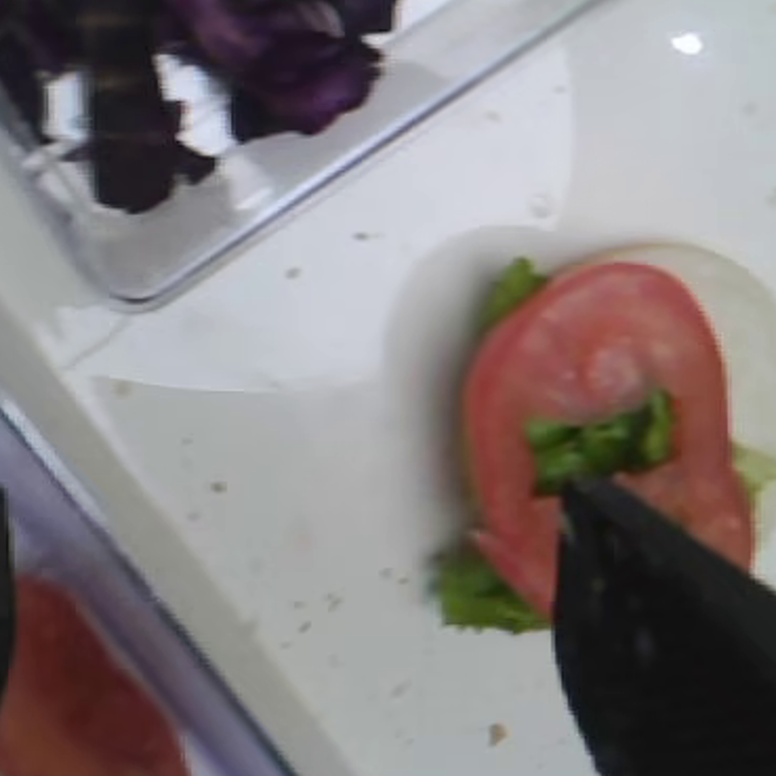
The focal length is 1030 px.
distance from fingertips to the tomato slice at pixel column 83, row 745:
0.092 m
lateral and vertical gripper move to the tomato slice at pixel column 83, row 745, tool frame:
0.036 m left and 0.071 m down
